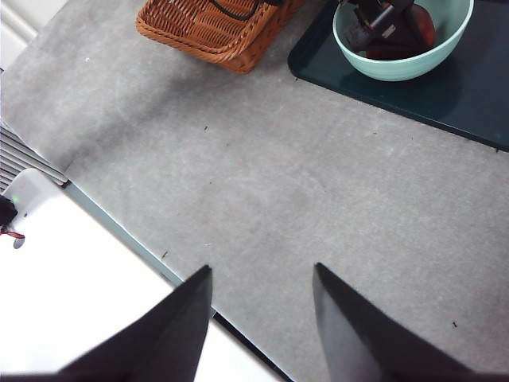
**Would advancing the gripper 30 cm along its pointing direction carry the fingertips beyond the point level with the dark tray at pixel 460,99? Yes or no?**
Yes.

**Could you check whether the gripper is right or left of the dark tray at pixel 460,99 in this image?**
Left.

**If the gripper travels 66 cm the way it's pointing, do its fingertips stop short of the point level with the teal bowl at pixel 451,15? Yes or no?**
No.

**Which way along the left-right axis of the frame is the hand from the teal bowl at pixel 451,15?**
Left.

**In the image, does the dark tray at pixel 460,99 appear up or down from the teal bowl at pixel 451,15?**
Down.

